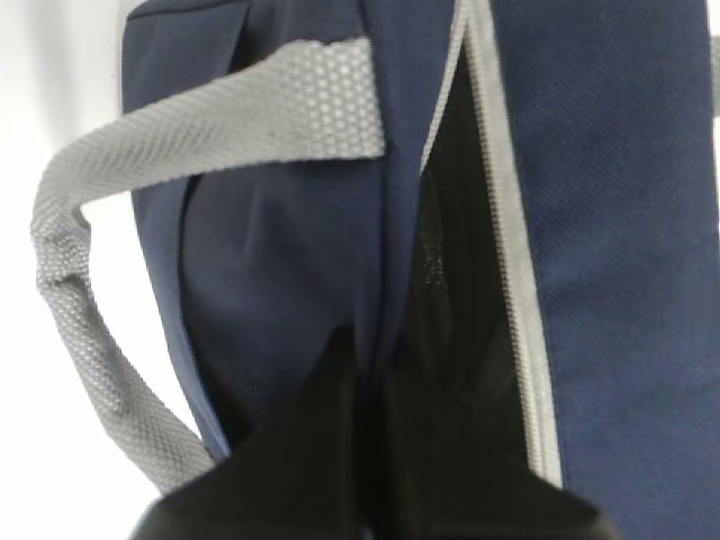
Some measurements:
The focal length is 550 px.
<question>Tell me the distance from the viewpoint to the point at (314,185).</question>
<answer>97 millimeters.</answer>
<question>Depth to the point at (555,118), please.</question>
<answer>102 millimeters.</answer>
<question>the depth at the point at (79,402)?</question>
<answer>315 millimeters.</answer>
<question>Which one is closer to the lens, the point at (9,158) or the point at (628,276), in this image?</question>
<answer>The point at (628,276).</answer>
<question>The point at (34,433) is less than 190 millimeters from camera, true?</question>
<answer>No.</answer>
